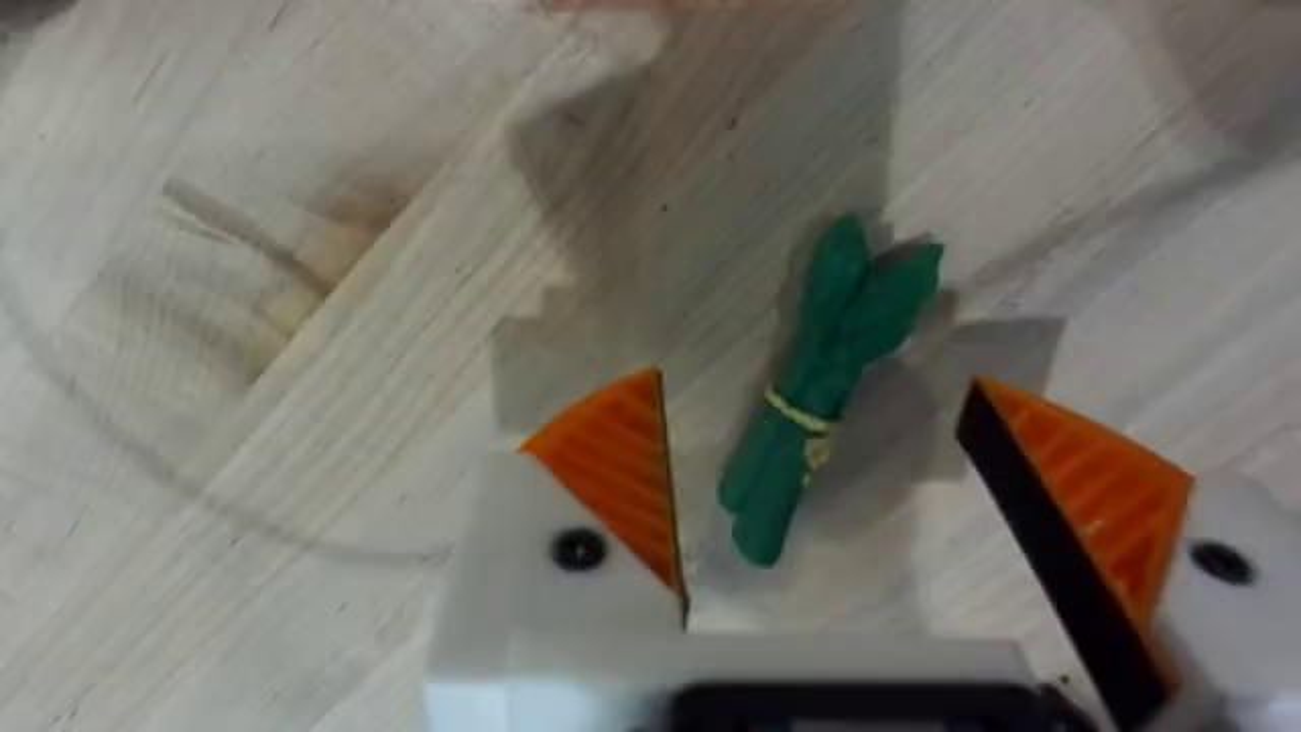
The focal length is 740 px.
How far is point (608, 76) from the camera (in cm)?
18.1
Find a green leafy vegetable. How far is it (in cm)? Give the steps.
Position in the image: (824, 387)
Edges: (730, 513), (882, 254)
Span in pixels = √((882 − 730)² + (513 − 254)²) = 300 px
True span ≈ 8.7 cm
Depth = focal length × true span / span in pixels = 740 × 8.7 / 300 = 21.5 cm
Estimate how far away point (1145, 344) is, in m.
0.23
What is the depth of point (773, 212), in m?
0.20
